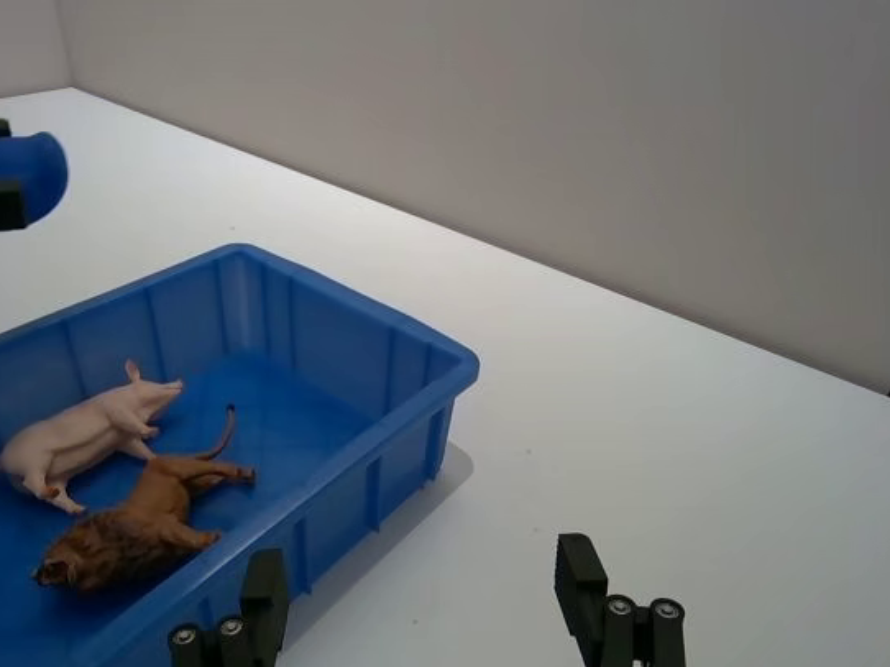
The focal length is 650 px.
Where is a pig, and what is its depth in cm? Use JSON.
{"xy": [86, 434], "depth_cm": 31.0}
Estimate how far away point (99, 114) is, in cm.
75.2
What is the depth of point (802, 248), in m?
0.44
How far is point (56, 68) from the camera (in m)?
0.80
